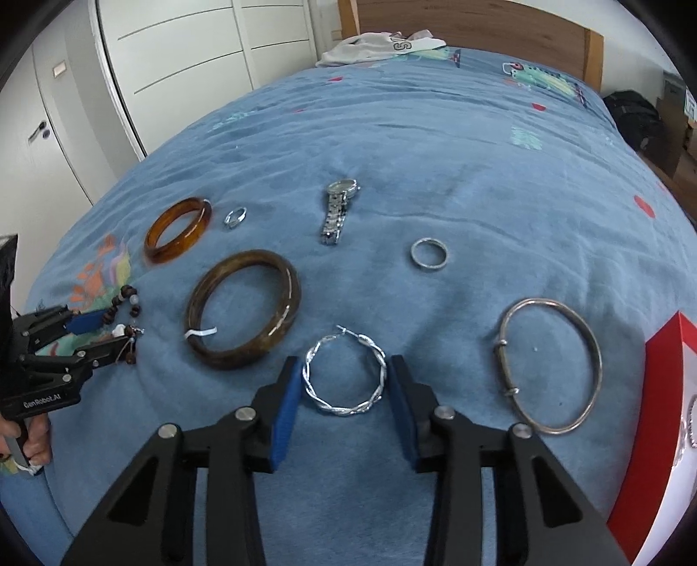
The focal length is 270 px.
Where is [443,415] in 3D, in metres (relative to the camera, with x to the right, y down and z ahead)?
(0.031, 0.039, 0.074)

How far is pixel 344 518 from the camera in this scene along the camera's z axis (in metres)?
0.076

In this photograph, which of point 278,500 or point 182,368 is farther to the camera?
point 182,368

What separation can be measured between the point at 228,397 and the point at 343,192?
0.153 meters

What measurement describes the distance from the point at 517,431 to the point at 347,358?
7.7 centimetres

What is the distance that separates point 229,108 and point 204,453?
779 mm

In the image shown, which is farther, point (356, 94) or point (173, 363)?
point (356, 94)

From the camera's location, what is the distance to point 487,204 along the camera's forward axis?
16.2 cm

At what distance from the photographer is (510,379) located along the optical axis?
0.312 ft

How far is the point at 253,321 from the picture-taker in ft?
0.453

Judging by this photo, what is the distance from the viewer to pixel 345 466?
8.9 centimetres

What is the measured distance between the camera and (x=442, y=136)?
0.788 feet

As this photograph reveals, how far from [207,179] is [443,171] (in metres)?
0.242

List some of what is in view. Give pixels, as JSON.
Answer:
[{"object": "twisted silver hoop earring", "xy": [344, 375]}, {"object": "thin silver bangle", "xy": [551, 366]}]

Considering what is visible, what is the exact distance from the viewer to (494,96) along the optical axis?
391 millimetres

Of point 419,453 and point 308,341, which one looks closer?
point 419,453

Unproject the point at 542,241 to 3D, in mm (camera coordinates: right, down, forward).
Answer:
(129, -34, 137)

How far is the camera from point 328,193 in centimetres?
19.1
